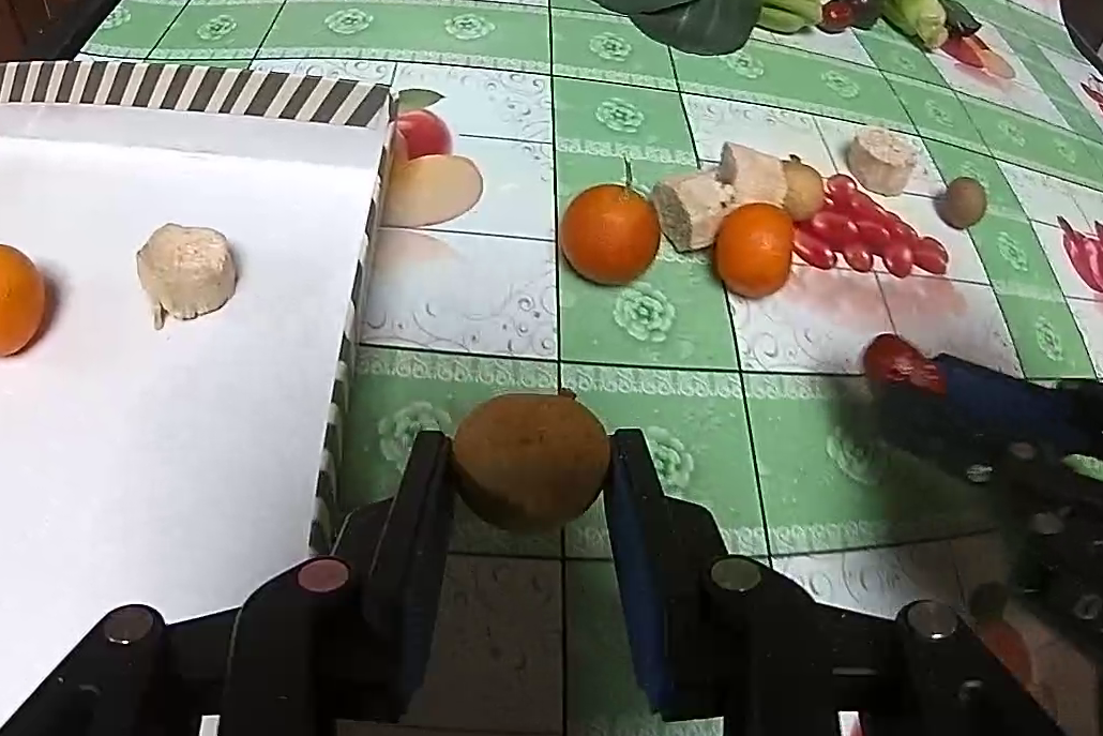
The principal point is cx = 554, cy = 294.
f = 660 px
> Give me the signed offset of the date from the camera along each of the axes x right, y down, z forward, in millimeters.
(102, 22, 163)
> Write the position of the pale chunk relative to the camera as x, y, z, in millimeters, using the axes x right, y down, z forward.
(-99, -2, 174)
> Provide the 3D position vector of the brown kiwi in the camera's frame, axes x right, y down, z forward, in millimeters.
(1, 28, 107)
